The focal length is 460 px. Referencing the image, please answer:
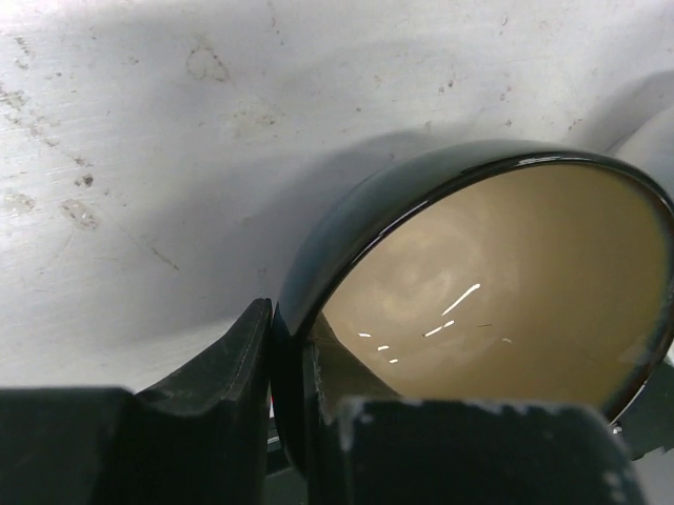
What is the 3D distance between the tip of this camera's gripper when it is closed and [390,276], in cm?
4.5

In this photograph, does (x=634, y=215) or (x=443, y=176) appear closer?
(x=443, y=176)

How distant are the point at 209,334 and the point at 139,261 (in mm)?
39

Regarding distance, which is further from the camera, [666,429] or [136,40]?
[666,429]

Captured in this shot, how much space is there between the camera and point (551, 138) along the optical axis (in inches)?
7.57

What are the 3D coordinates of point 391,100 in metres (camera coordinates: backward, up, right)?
(-0.158, 0.052, 0.018)

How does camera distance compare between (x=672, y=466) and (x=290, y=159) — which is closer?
(x=290, y=159)

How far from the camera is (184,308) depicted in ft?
0.527

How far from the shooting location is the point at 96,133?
0.414 feet

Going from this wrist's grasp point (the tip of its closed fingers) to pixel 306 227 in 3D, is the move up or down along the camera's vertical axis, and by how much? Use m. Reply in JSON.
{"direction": "up", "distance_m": 0.028}

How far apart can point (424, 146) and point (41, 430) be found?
0.159 metres

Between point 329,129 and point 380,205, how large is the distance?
0.204 feet

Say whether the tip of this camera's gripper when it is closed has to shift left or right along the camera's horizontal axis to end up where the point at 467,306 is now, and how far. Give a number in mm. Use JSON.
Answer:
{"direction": "right", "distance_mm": 65}

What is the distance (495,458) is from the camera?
0.031 metres

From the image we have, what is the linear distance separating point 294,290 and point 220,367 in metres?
0.030

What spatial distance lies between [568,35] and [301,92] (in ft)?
0.345

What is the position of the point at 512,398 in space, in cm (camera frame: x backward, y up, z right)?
(-16.8, -5.3, 6.3)

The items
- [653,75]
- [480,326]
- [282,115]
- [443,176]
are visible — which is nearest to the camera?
[443,176]

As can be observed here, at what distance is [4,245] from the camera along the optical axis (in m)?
0.129

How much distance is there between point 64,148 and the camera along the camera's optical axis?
124 millimetres

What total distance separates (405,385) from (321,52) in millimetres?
121

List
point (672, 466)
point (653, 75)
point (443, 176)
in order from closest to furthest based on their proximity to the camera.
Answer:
point (443, 176)
point (653, 75)
point (672, 466)

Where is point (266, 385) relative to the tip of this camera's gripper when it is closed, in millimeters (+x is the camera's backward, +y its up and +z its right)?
(52, -10, 1)

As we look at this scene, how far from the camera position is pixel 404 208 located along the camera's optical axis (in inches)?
3.73

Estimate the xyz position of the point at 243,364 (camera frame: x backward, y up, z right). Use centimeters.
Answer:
(-8.9, -2.2, -1.8)

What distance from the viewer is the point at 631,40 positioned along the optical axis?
0.186 m

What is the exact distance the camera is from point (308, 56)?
0.140 metres
